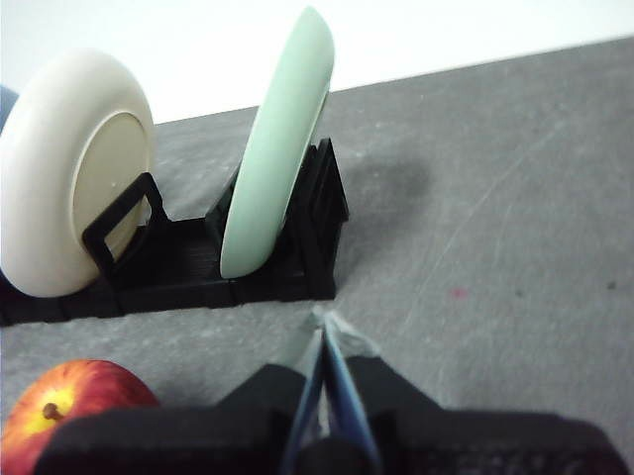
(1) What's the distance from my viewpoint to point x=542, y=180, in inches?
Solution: 15.1
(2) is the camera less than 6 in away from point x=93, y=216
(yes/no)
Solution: No.
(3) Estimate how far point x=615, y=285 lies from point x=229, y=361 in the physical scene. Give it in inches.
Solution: 9.7
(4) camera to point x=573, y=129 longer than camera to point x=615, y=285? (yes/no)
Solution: Yes.
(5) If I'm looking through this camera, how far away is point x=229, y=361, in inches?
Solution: 11.7
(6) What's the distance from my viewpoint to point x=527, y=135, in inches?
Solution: 18.1
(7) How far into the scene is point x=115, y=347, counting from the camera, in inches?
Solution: 13.3
